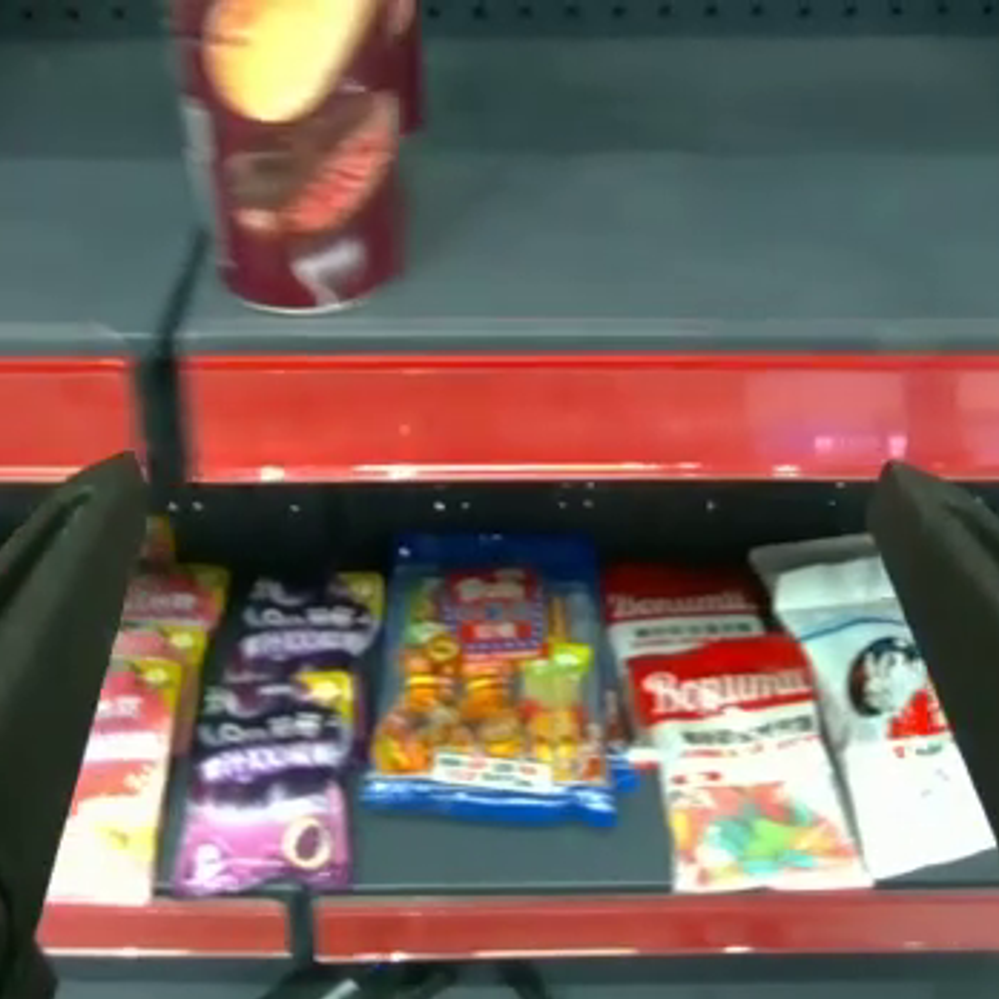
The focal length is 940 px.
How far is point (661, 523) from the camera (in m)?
0.770
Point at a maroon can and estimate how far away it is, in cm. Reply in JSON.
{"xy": [288, 61], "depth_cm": 25.4}
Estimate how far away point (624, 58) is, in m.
0.482
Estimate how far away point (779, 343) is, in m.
0.290
